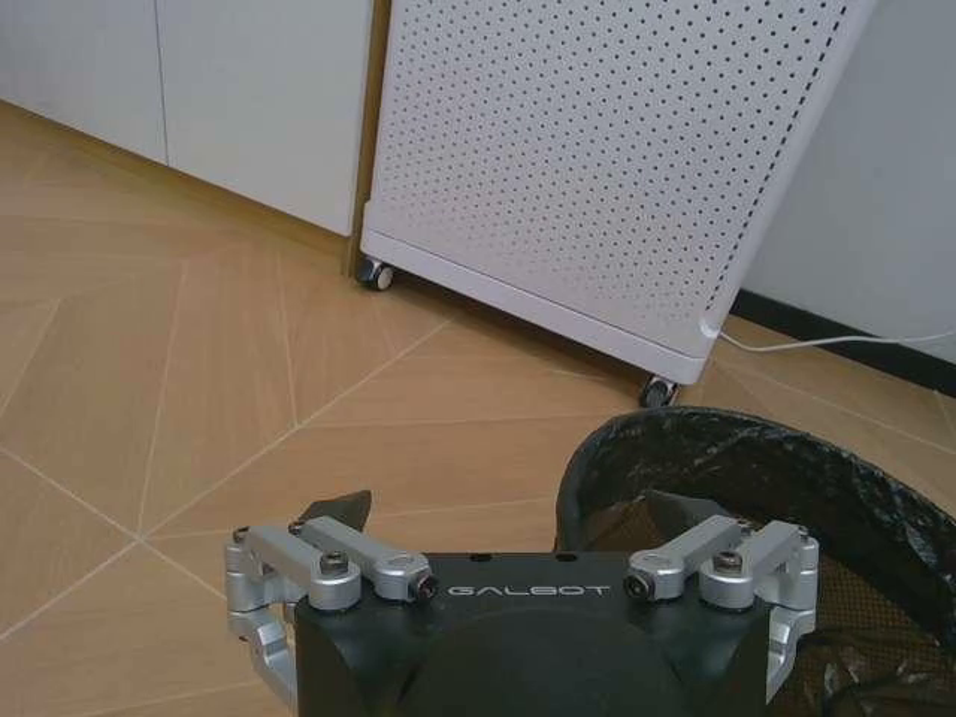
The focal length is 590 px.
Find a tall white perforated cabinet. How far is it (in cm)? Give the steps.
Pixel: (598, 166)
Opposite edges: (387, 40), (776, 208)
Size in the image = sqrt((776 - 387)^2 + (208 - 40)^2) = 424 px
Physical size ≈ 54.3 cm
Depth = focal length * physical size / size in the image = 590 * 54.3 / 424 = 75.6 cm
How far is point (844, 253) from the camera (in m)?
1.067
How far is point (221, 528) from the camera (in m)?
0.523
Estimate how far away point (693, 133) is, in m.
0.669
